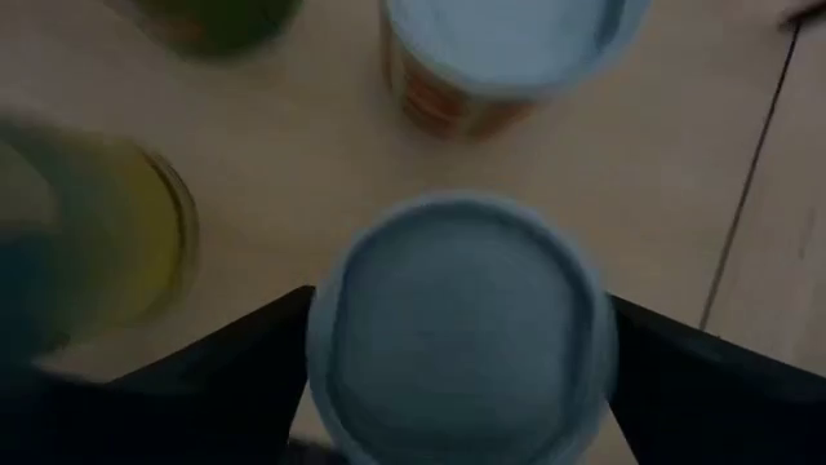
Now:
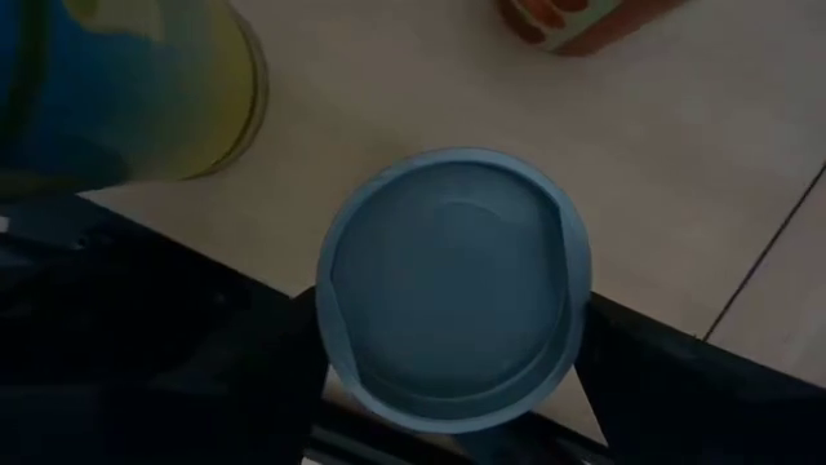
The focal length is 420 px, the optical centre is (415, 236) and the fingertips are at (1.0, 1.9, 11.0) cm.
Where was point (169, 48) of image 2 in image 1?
[68, 230]
